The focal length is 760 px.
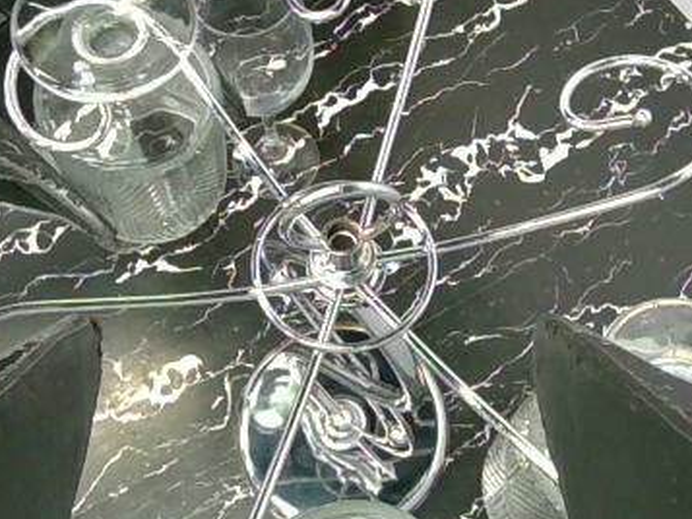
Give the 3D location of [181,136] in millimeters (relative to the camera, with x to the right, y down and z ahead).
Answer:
(-55, -41, 253)

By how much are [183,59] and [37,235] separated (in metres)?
0.410

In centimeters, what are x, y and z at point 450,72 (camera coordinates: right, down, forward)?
(8.8, -15.8, 63.9)

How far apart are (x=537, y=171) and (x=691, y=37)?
0.635ft

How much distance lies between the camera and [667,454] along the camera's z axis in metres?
0.093

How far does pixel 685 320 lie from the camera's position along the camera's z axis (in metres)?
0.215

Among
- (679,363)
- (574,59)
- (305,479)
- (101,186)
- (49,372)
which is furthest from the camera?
(574,59)

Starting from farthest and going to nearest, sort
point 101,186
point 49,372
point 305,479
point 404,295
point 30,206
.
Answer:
point 404,295 → point 305,479 → point 30,206 → point 101,186 → point 49,372

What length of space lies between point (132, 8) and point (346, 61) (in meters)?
0.426

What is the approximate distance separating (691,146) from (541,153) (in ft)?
0.397

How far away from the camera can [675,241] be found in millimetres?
583

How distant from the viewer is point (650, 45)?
0.648 m

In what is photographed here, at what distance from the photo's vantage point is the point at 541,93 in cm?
63.1

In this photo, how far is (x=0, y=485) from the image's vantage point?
0.102m

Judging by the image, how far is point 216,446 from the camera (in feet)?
1.735

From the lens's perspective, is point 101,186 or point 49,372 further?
point 101,186

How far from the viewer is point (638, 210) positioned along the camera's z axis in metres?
0.592

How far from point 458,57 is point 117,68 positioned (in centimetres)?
46.3

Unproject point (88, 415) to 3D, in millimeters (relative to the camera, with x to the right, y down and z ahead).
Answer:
(-48, 29, 140)

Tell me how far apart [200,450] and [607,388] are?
0.452 meters

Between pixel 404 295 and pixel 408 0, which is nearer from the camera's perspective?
pixel 404 295

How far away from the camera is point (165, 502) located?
1.691 ft
